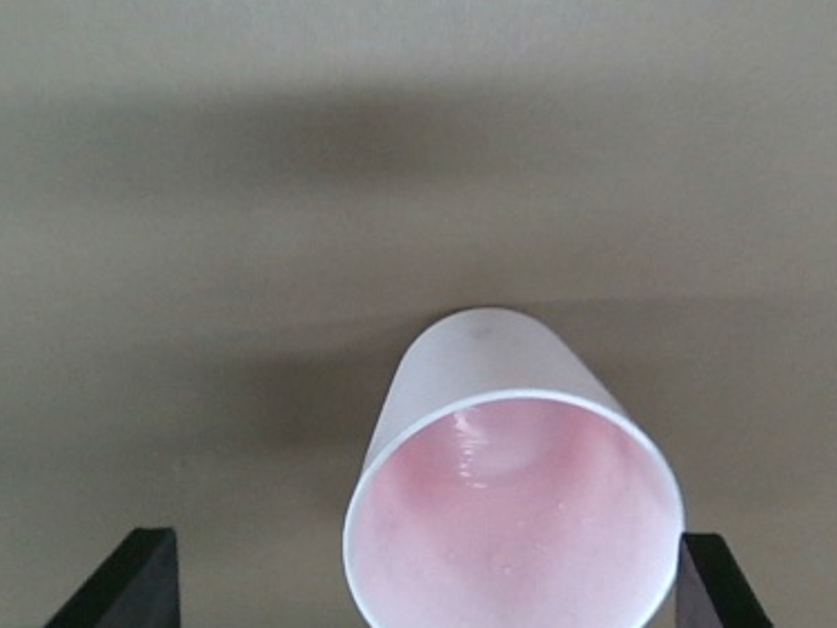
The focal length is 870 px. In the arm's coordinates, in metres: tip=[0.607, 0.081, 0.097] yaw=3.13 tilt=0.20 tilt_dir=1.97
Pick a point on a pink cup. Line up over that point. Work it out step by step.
Pink cup: pixel (570, 568)
Where the gripper would land: (423, 352)
Error right in the image ≈ 0.037 m
Error up in the image ≈ -0.045 m
Image right, in the arm's axes = (cos(yaw), sin(yaw)) = (cos(3.13), sin(3.13)) = (-1.000, 0.012)
Image up, in the arm's axes = (-sin(yaw), cos(yaw)) = (-0.012, -1.000)
Move = error right × image right + error up × image up = 0.037 × (-1.000, 0.012) + (-0.045) × (-0.012, -1.000) = (-0.036, 0.045) m
Target = tip + move = (0.607, 0.081) + (-0.036, 0.045) = (0.571, 0.126) m
Length of the move = √((-0.036)² + 0.045²) = 0.058 m
Lined up before moving (within 0.02 m)? 0.058 ≥ 0.02, so no
